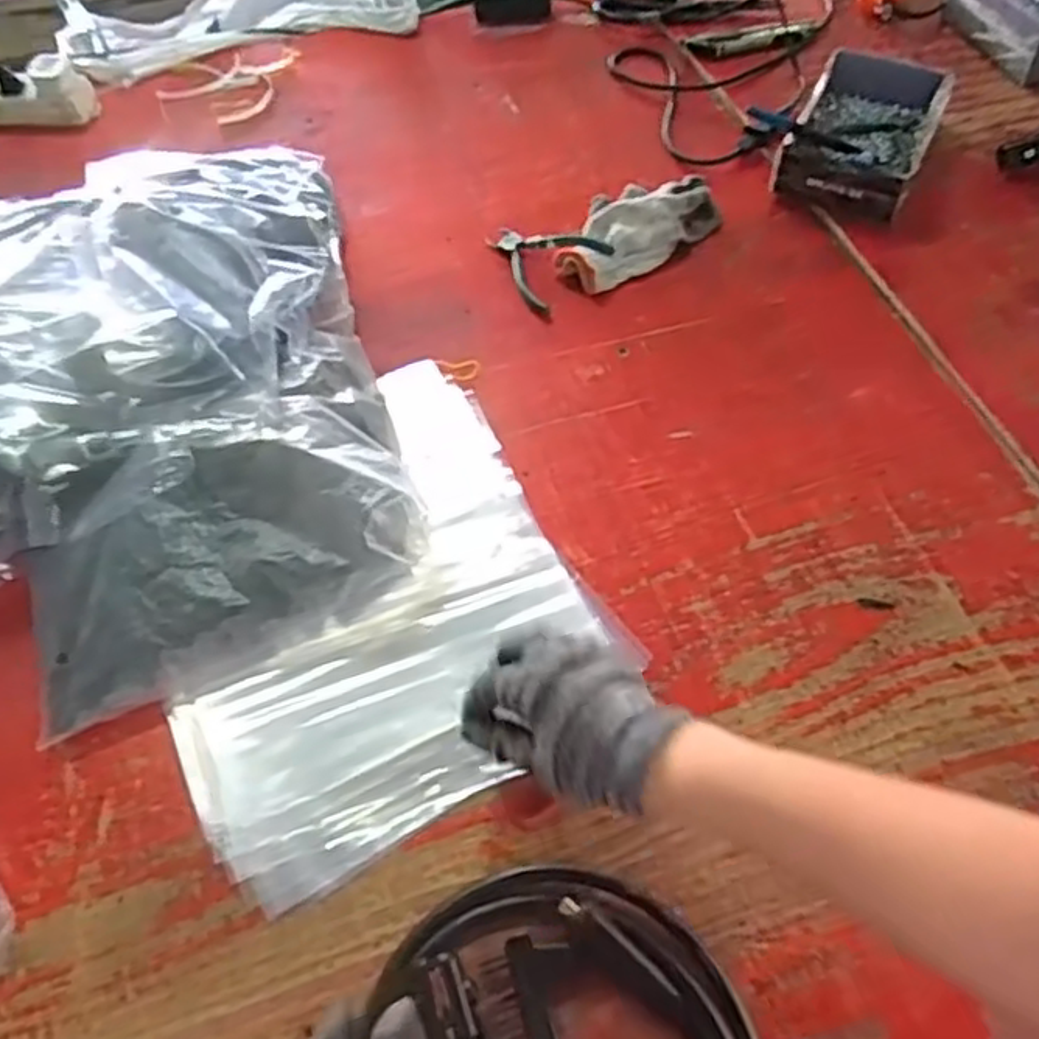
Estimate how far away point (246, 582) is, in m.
0.60
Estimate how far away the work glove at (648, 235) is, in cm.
84.2
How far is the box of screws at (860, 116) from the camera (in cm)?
87.9
